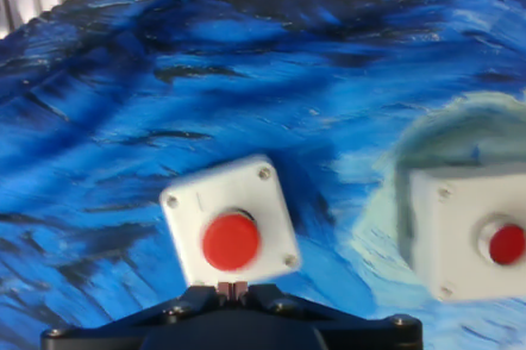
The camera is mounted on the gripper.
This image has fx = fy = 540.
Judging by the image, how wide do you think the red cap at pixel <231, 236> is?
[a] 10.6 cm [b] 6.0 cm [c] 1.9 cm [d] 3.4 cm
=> [d]
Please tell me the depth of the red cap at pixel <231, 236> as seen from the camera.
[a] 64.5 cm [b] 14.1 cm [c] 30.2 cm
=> [c]
